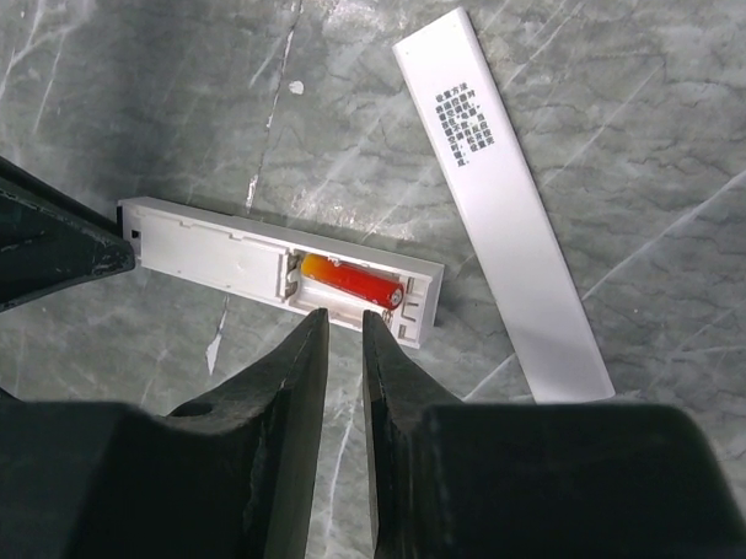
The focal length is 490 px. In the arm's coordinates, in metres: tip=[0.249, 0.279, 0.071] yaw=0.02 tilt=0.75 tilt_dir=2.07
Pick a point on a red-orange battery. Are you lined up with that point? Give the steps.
Red-orange battery: at (350, 279)
Going straight down, the gripper lands at: (384, 293)
Error right in the picture ≈ -0.013 m
Error up in the picture ≈ 0.003 m
Picture right, in the arm's axes = (cos(yaw), sin(yaw)) = (cos(0.02), sin(0.02)) = (1.000, 0.020)
Picture up, in the arm's axes = (-sin(yaw), cos(yaw)) = (-0.020, 1.000)
Move = error right * picture right + error up * picture up = -0.013 * (1.000, 0.020) + 0.003 * (-0.020, 1.000) = (-0.013, 0.003) m
Target = tip + move = (0.249, 0.279) + (-0.013, 0.003) = (0.236, 0.282) m
Distance to move = sqrt((-0.013)^2 + 0.003^2) = 0.013 m
Lined up (within 0.02 m)? 0.013 < 0.02, so yes
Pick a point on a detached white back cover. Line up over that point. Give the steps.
Detached white back cover: at (441, 60)
Going straight down, the gripper lands at: (384, 293)
Error right in the picture ≈ 0.014 m
Error up in the picture ≈ 0.083 m
Picture right, in the arm's axes = (cos(yaw), sin(yaw)) = (cos(0.02), sin(0.02)) = (1.000, 0.020)
Picture up, in the arm's axes = (-sin(yaw), cos(yaw)) = (-0.020, 1.000)
Move = error right * picture right + error up * picture up = 0.014 * (1.000, 0.020) + 0.083 * (-0.020, 1.000) = (0.012, 0.083) m
Target = tip + move = (0.249, 0.279) + (0.012, 0.083) = (0.261, 0.362) m
Distance to move = sqrt(0.012^2 + 0.083^2) = 0.084 m
Already lined up (within 0.02 m)? 0.084 >= 0.02, so no
